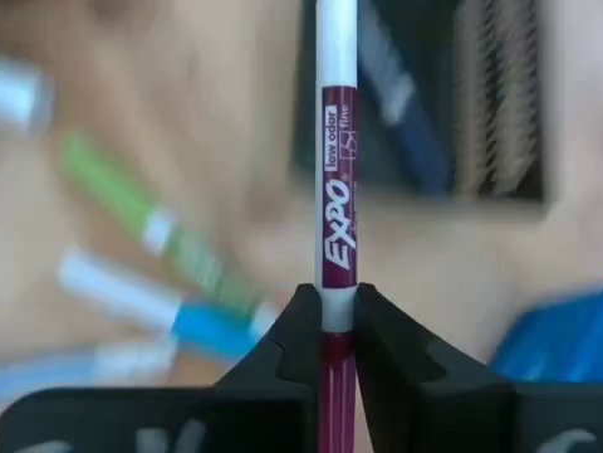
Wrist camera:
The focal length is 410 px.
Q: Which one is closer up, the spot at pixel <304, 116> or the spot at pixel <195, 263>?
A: the spot at pixel <195, 263>
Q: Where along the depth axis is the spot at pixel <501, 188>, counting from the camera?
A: approx. 22 cm
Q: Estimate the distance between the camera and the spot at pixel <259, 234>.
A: approx. 19 cm
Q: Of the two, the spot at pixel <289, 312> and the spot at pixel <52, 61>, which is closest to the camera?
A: the spot at pixel <289, 312>
